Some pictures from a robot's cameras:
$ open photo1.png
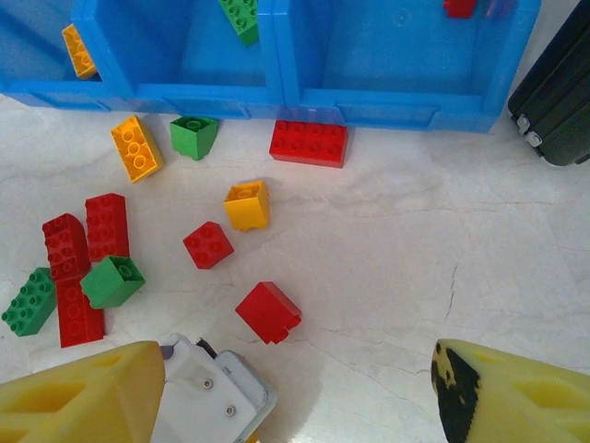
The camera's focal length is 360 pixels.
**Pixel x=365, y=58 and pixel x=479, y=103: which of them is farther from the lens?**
Pixel x=365, y=58 lies farther out.

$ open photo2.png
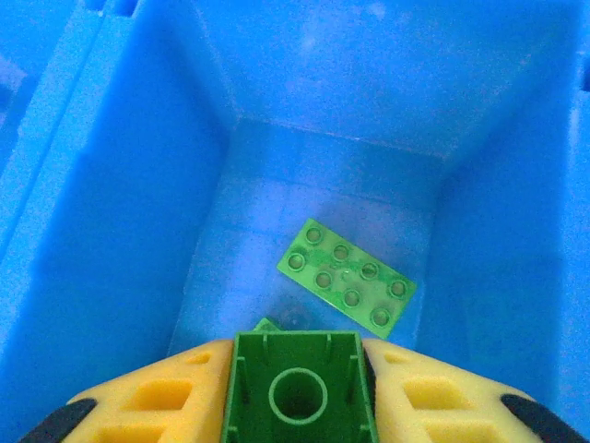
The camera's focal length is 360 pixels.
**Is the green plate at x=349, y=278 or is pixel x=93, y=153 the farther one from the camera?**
Farther: the green plate at x=349, y=278

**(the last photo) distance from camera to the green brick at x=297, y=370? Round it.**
It's about 0.08 m away.

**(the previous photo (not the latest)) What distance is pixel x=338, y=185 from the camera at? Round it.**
Approximately 0.32 m.

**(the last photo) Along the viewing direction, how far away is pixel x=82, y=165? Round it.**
Estimated at 0.10 m.

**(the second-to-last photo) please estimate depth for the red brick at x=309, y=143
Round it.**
It's roughly 0.31 m from the lens.

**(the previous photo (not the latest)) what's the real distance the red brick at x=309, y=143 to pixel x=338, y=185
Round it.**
I get 0.04 m.

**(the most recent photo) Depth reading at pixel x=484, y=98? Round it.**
Estimated at 0.15 m.

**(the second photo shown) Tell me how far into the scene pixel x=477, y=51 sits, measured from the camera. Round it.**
It's about 0.13 m away.

